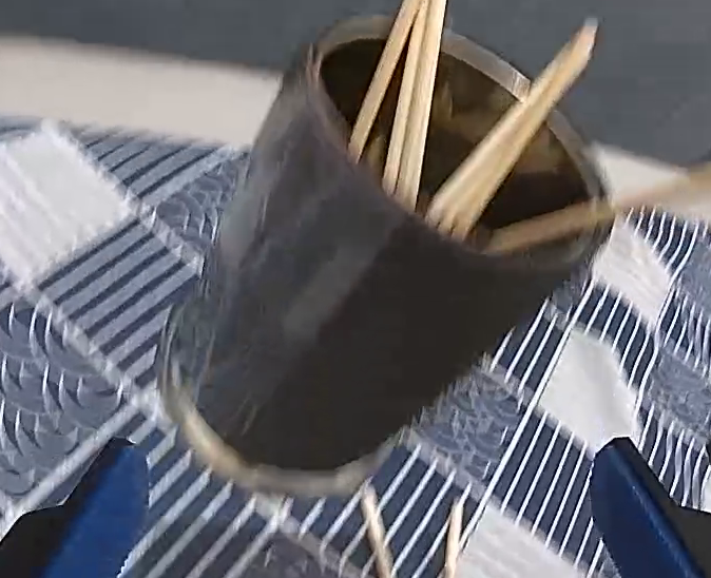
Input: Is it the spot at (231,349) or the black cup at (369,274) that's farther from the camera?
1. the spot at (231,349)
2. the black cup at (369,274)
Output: 1
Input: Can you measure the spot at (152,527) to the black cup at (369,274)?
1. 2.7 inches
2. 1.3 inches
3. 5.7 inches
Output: 3
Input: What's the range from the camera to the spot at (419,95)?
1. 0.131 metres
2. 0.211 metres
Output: 2
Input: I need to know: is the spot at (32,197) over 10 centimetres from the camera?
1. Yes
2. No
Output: 1
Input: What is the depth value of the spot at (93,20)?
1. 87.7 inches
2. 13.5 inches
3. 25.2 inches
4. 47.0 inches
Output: 2
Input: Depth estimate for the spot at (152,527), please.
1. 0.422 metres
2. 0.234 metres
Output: 2
